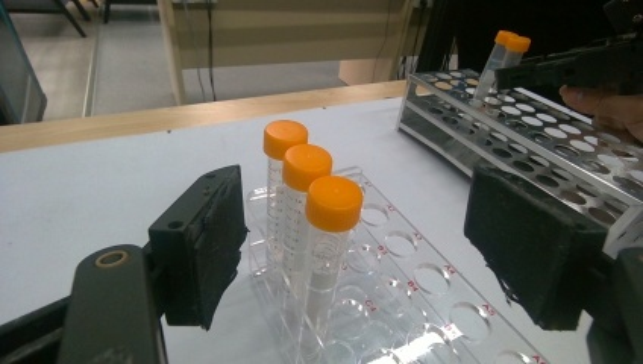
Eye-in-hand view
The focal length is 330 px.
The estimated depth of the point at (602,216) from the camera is 9.8in.
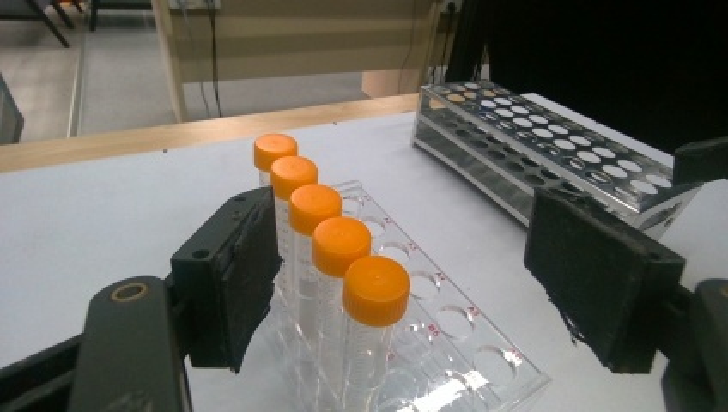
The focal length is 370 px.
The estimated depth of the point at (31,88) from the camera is 80.0in.
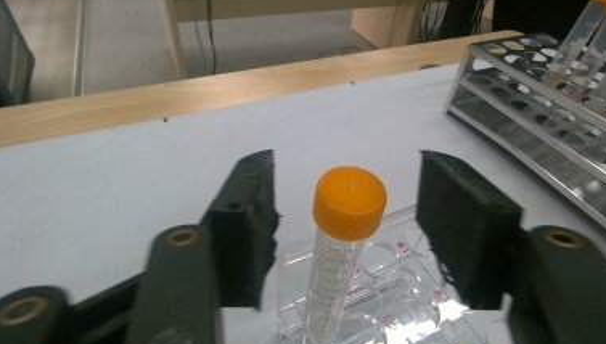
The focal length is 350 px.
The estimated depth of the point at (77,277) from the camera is 8.0in.
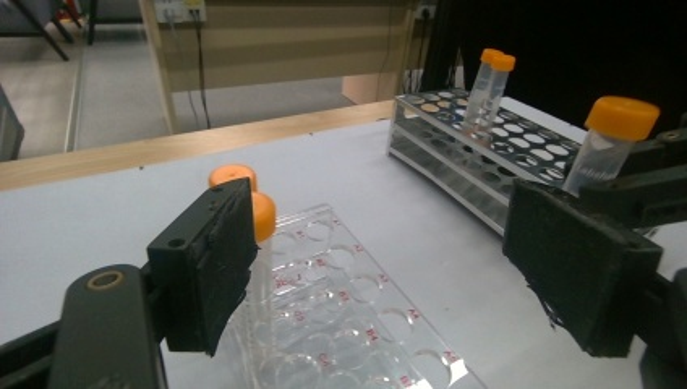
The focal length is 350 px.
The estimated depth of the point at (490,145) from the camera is 12.1in.
